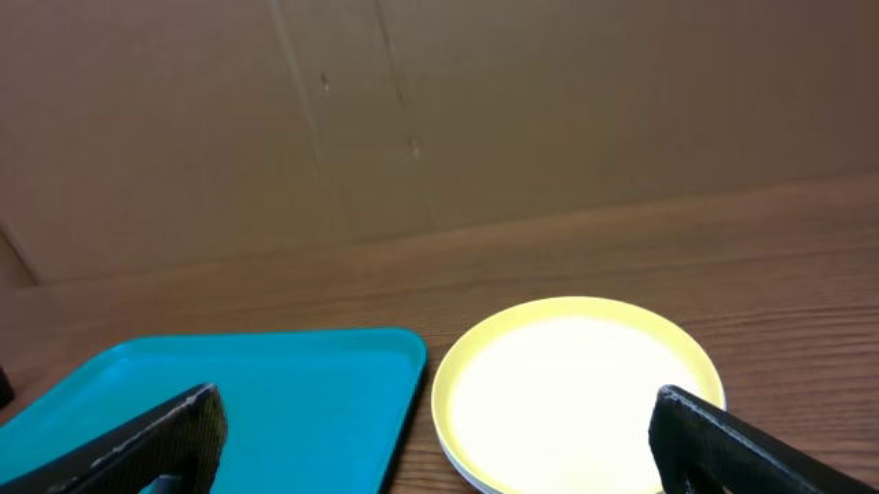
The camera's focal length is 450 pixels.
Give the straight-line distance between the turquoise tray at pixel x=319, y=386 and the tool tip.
roughly 0.332 m
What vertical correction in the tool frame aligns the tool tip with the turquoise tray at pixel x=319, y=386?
0.208 m down
